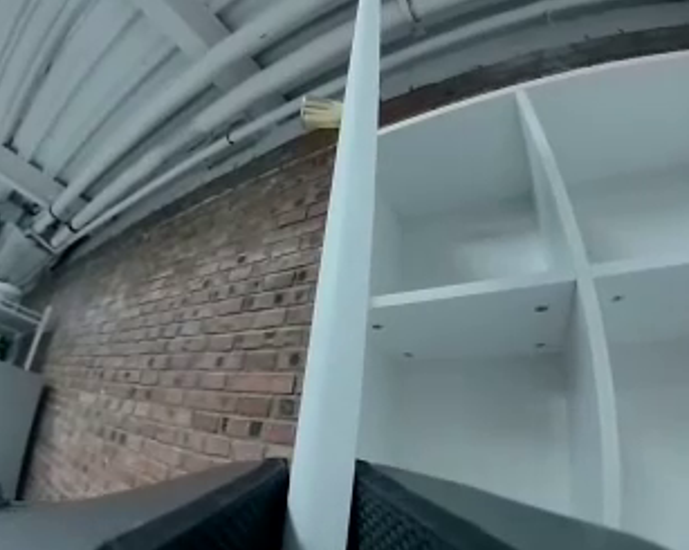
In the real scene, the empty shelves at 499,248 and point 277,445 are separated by 63.3 cm, point to point.
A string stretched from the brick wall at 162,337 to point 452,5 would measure 144.5 cm.
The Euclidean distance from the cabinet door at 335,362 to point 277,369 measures 76.6 cm.
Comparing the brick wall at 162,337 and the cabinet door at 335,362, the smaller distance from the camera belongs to the cabinet door.
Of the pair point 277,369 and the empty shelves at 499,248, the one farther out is point 277,369.
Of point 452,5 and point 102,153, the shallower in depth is point 452,5.
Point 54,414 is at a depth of 137.7 cm.
